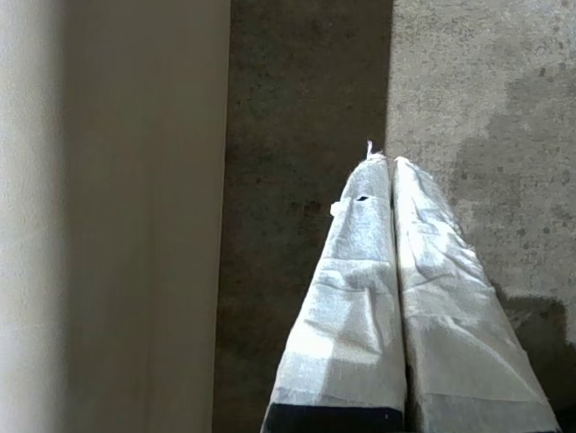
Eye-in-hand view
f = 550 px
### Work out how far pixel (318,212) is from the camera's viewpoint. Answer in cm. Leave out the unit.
56.4

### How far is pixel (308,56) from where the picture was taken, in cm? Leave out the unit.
55.2

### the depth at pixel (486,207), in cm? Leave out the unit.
54.3

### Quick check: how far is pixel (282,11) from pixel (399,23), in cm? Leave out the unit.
11.9

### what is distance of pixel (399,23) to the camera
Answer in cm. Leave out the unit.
53.9

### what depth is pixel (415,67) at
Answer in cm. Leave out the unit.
54.0

